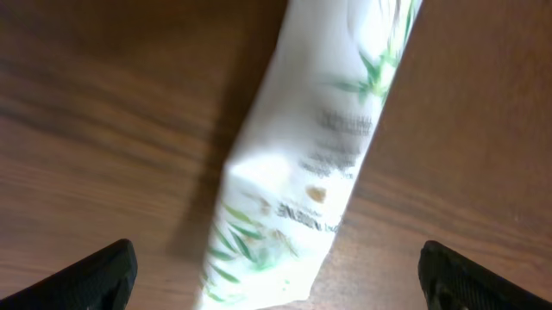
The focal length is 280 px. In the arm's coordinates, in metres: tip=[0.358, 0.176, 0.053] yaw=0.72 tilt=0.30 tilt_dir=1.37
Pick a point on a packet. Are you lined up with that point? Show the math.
Packet: pixel (291, 168)
Going straight down, the gripper lands at: (254, 210)
Offset right in the image ≈ 0.016 m
Offset up in the image ≈ 0.020 m
Image right, in the arm's axes = (cos(yaw), sin(yaw)) = (cos(0.72), sin(0.72)) = (0.752, 0.659)
Image up, in the arm's axes = (-sin(yaw), cos(yaw)) = (-0.659, 0.752)
Move = offset right · image right + offset up · image up = 0.016 · (0.752, 0.659) + 0.020 · (-0.659, 0.752) = (-0.001, 0.026) m
Target = tip + move = (0.358, 0.176) + (-0.001, 0.026) = (0.357, 0.202) m
Distance to move = √((-0.001)² + 0.026²) = 0.026 m
Lined up (within 0.02 m)? 0.026 ≥ 0.02, so no
